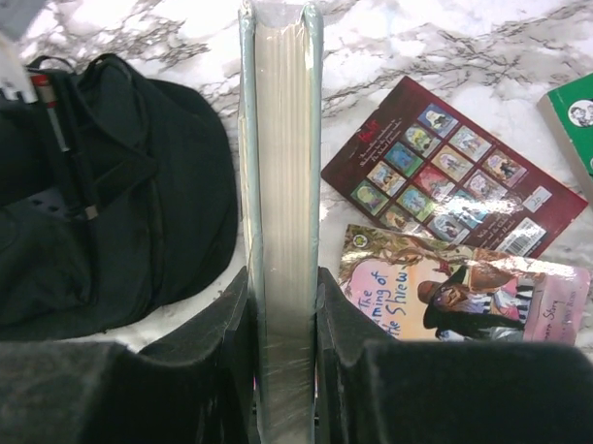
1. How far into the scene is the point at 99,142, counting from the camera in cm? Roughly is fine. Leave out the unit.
28
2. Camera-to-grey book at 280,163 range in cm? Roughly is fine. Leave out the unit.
9
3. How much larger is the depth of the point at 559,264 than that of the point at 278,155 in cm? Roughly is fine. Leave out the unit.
21
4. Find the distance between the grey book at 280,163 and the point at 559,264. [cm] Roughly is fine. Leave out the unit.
30
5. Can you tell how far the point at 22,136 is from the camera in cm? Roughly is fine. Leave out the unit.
23
